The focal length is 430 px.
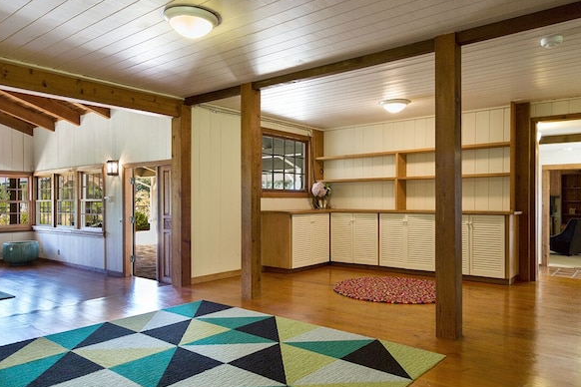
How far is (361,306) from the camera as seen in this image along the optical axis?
14.9 ft

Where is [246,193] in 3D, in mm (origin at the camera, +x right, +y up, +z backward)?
(-513, -6, -4916)

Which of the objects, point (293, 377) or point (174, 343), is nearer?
point (293, 377)

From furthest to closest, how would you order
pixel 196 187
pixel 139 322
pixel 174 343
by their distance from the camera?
pixel 196 187, pixel 139 322, pixel 174 343

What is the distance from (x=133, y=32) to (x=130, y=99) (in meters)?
1.81

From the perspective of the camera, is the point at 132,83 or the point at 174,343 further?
the point at 132,83

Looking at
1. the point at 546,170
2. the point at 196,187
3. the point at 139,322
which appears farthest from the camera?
the point at 546,170

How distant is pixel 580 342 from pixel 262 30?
358 cm

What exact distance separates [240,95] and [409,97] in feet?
7.46

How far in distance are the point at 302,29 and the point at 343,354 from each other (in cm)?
254

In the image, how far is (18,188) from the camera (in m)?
9.02

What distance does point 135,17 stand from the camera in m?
3.19

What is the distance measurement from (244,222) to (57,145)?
541cm

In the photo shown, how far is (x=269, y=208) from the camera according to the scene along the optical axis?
722 centimetres

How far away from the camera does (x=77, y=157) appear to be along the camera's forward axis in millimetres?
7867

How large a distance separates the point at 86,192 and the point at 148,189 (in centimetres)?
566

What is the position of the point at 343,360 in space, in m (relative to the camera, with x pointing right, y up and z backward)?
(0.38, -1.18, -2.97)

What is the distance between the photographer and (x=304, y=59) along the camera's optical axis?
419 centimetres

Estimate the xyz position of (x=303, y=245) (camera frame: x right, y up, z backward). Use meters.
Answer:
(0.22, -0.85, -6.89)

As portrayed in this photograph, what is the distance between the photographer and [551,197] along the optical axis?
12575 millimetres

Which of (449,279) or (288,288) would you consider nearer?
(449,279)

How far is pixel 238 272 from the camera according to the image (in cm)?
654

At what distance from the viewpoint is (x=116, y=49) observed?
12.7 feet
